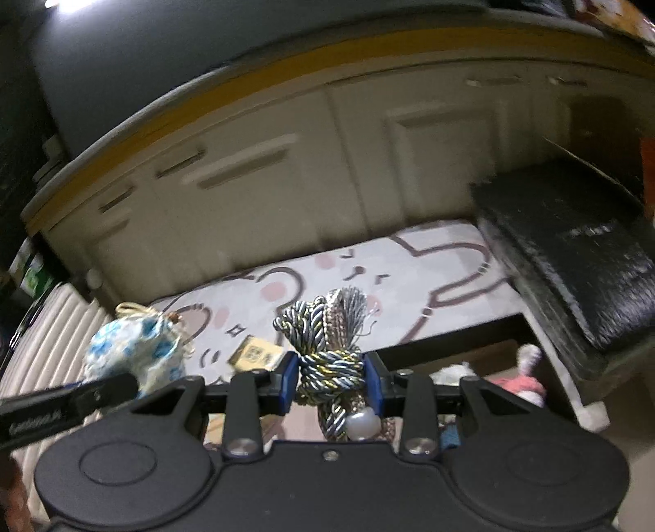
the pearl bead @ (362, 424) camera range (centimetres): 11.8
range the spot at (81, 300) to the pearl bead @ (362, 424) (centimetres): 64.1
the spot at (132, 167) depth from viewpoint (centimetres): 42.6
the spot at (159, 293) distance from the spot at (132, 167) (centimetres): 31.7
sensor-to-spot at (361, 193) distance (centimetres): 51.1
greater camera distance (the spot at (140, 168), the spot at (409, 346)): spot at (140, 168)
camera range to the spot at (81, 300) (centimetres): 46.9
